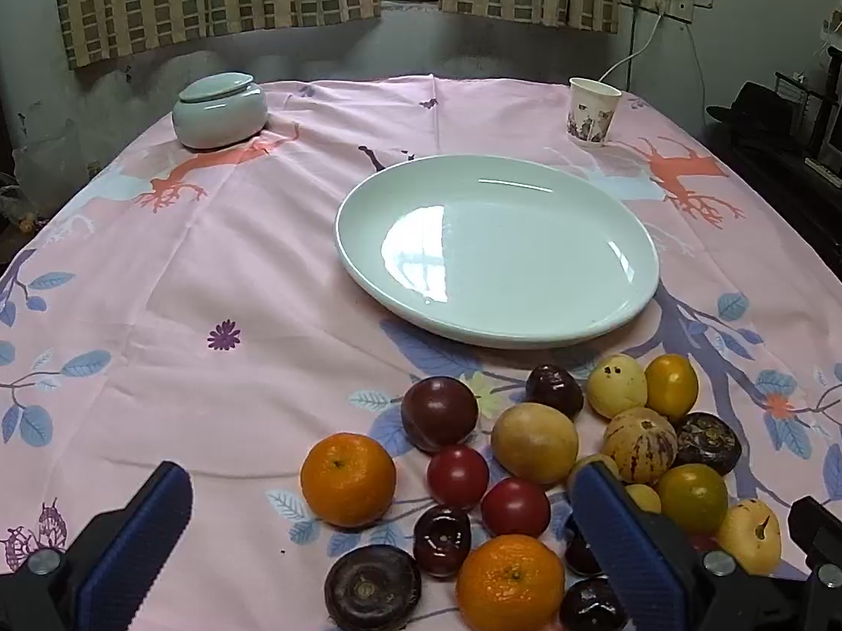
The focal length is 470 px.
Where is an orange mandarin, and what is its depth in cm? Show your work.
Pixel: (348, 479)
Edge pixels: (299, 481), (395, 481)
Apparent size = 395 - 299 = 96 px
True size: about 4.4 cm
Distance from the camera = focal length * true size / apparent size = 470 * 4.4 / 96 = 21.5 cm
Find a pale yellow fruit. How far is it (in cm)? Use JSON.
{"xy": [749, 536], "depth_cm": 15.9}
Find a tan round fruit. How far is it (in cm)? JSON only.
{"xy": [533, 443], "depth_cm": 21.0}
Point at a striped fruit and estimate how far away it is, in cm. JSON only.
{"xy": [640, 443], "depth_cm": 20.1}
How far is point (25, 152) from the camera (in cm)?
81.3
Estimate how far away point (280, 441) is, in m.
0.249
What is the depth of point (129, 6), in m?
0.895
